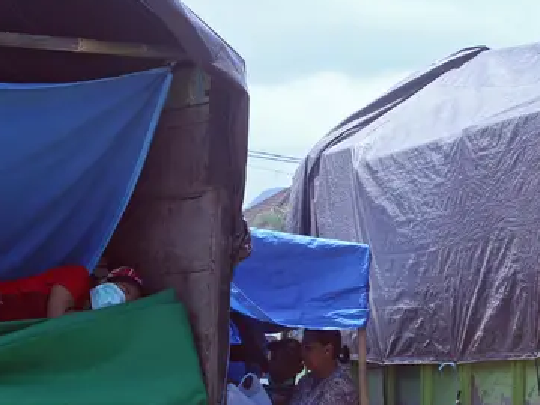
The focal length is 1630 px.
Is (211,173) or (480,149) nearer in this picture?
(211,173)

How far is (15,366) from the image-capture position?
694 centimetres

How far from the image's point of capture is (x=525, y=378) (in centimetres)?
949

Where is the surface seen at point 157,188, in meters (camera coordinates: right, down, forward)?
(-0.55, -0.07, 7.94)

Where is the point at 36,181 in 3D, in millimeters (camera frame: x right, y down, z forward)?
(-1136, -103, 7953)

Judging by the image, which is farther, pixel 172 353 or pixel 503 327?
pixel 503 327

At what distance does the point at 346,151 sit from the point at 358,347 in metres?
1.89

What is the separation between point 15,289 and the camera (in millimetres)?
7775

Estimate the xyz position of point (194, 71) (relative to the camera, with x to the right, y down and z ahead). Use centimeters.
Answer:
(-35, -62, 767)

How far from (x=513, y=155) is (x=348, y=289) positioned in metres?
1.35

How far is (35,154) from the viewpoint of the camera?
25.8 ft

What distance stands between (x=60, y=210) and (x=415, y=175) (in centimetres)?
339

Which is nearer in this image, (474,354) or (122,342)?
(122,342)

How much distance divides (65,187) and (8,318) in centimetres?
72

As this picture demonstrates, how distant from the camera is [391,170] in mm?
11094

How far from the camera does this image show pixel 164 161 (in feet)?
25.9

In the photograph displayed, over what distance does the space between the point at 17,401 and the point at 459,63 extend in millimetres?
6253

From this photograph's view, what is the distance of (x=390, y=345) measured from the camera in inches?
423

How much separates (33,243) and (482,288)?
3048 millimetres

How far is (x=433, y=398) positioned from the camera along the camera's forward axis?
10.4m

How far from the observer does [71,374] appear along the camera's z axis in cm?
706
